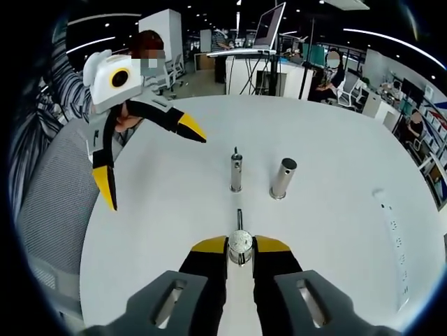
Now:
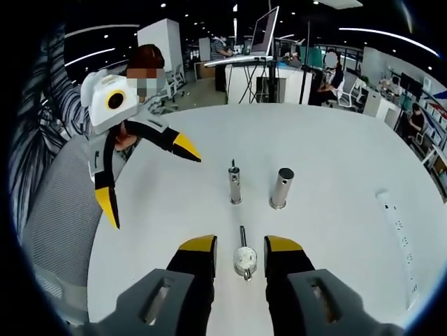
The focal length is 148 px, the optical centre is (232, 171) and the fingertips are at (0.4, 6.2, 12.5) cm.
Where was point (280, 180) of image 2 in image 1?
[283, 170]
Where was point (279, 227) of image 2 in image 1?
[278, 217]
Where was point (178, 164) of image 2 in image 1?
[180, 147]
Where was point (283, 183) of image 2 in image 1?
[286, 172]
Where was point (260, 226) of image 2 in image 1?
[259, 215]
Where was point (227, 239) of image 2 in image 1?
[225, 225]
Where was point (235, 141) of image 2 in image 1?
[237, 130]
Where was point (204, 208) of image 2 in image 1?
[204, 195]
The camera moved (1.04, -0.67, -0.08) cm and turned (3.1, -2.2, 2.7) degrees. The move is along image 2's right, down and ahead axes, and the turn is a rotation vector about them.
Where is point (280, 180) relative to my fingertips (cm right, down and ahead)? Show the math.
Match in image 1: (283, 170)
Lens distortion: small
Corrected for the turn = (283, 170) rotated by (-3.1, 2.2, -2.7) degrees = (290, 175)
Shift in x = 290 - 280 = 10 px
Pixels from centre = 290 - 232 = 58 px
Depth = (focal length × move right - pixels from centre × move ahead) / shift = (148 × 1.04 - 58 × (-0.08)) / 10 = (153.92 - (-4.64)) / 10 = 158.56 / 10 = 15.9 cm
Right of the camera = (x - centre x) × depth / focal length = (280 - 232) × 15.9 / 148 = 5.2 cm
Down from the camera = (y - centre y) × depth / focal length = (180 - 171) × 15.9 / 148 = 1.0 cm
Offset = (right, down, depth) - fingertips = (5.2, 1.0, 15.9) - (0.4, 6.2, 12.5) = (4.8, -5.2, 3.4) cm
Between the fingers? no
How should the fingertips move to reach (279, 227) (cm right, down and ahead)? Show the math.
Match in image 1: (278, 217)
Lens distortion: too large to triangulate
Estimated depth ≈ 18.4 cm
Right of the camera ≈ 6.4 cm
Down from the camera ≈ 7.6 cm
Offset = (right, down, depth) - fingertips = (6.4, 7.6, 18.4) - (0.4, 6.2, 12.5) = (6.0, 1.4, 5.9) cm
Between the fingers? no
